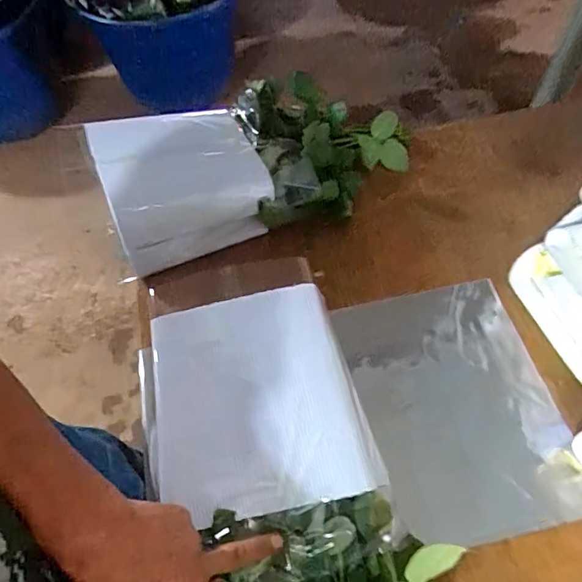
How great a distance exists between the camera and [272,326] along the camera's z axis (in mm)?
465

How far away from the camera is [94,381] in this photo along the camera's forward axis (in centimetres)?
136.3

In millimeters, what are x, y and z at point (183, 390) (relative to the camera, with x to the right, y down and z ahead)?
(-113, 104, 483)

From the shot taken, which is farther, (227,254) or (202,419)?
(227,254)

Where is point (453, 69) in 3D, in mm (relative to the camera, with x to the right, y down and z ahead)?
(586, -797, 1663)

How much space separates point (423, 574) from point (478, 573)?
0.529 feet

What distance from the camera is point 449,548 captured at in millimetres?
365

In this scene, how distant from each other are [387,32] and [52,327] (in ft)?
4.709

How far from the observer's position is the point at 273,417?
0.456 m

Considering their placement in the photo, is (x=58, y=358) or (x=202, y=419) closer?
(x=202, y=419)

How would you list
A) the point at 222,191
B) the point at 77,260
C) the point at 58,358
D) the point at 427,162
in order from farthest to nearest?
the point at 77,260
the point at 58,358
the point at 427,162
the point at 222,191

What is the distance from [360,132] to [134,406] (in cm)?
97.2

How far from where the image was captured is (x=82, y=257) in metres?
1.569

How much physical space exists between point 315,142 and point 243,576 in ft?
1.858

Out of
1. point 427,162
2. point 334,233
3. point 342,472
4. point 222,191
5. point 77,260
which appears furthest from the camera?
point 77,260

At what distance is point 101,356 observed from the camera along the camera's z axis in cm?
140.3

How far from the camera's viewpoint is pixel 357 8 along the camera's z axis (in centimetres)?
141.2

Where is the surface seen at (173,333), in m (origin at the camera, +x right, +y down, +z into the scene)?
(-0.124, 0.045, 0.489)

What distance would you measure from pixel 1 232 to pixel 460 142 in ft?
4.995

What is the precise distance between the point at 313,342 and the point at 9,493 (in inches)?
10.62

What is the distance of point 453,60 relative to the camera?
1627mm

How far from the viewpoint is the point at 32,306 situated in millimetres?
1498

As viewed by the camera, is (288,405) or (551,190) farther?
(551,190)
